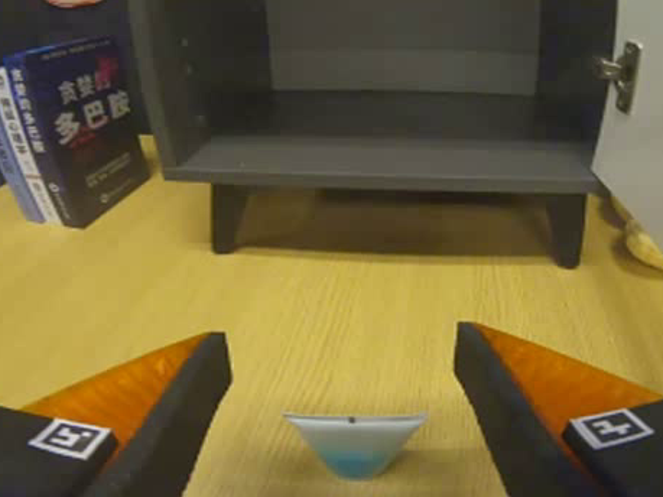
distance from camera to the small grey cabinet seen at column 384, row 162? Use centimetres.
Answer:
Approximately 39.1 cm.
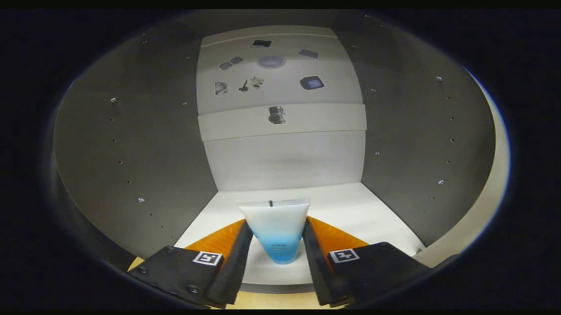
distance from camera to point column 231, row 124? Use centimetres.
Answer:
Approximately 33.6 cm.
